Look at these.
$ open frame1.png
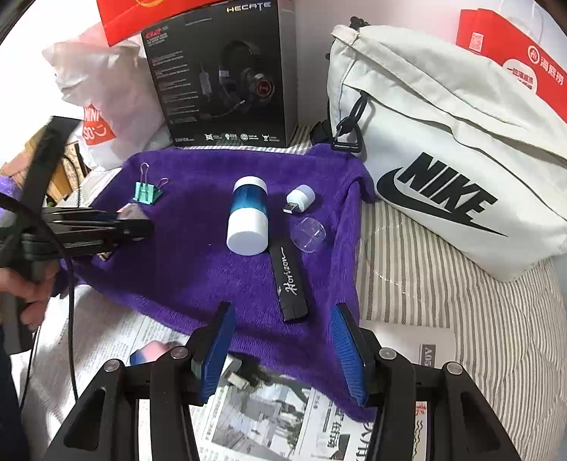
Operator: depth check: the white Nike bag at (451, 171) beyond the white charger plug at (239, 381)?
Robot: Yes
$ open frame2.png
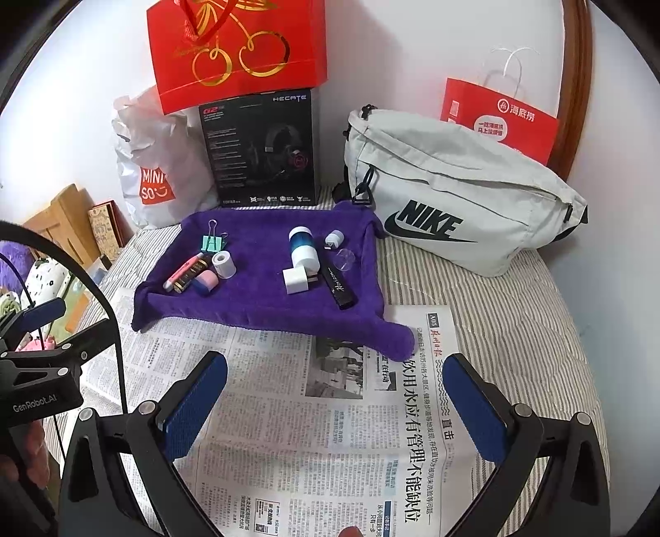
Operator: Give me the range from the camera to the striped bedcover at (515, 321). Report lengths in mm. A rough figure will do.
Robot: It's 297 mm away.
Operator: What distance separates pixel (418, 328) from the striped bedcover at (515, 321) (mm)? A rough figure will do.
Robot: Best guess: 159 mm.
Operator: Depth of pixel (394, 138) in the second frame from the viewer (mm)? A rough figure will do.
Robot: I'd estimate 317 mm.
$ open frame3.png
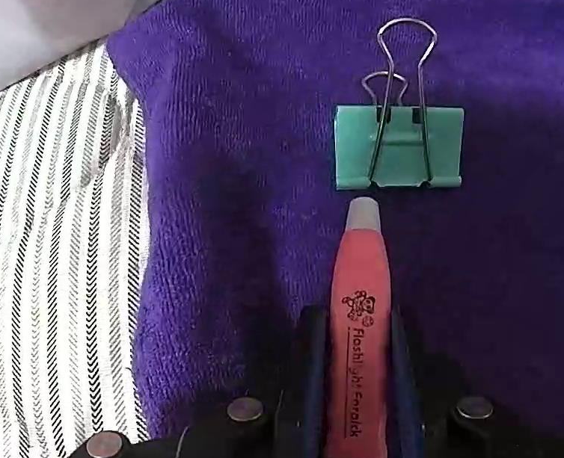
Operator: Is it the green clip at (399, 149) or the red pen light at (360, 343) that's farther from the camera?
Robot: The green clip, it's more distant.
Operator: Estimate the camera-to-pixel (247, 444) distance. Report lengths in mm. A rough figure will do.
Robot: It's about 73 mm away.
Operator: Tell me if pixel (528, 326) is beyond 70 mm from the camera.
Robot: Yes
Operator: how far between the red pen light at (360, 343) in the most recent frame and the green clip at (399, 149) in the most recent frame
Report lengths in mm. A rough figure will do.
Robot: Around 63 mm.
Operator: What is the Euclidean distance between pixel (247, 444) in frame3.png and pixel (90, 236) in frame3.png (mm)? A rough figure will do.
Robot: roughly 107 mm
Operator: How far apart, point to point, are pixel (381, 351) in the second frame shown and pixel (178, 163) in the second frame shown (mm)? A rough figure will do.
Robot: About 451 mm apart.
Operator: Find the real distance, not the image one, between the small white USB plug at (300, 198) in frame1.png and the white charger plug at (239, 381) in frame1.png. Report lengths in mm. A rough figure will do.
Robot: ~172 mm
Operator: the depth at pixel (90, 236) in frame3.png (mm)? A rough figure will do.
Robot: It's about 153 mm away.
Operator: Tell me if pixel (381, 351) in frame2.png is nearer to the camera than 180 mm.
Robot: No
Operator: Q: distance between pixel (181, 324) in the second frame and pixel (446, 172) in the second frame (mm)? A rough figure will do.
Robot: Around 434 mm, point to point.
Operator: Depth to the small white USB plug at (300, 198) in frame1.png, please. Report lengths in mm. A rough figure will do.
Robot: Roughly 231 mm.
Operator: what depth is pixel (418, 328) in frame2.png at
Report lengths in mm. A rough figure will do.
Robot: I'd say 293 mm.
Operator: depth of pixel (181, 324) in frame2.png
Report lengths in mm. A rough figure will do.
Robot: That's 300 mm.
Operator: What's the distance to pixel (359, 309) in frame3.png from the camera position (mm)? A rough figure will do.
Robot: Roughly 117 mm from the viewpoint.
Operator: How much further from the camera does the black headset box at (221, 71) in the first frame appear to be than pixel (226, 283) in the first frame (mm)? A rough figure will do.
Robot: It's 63 mm deeper.
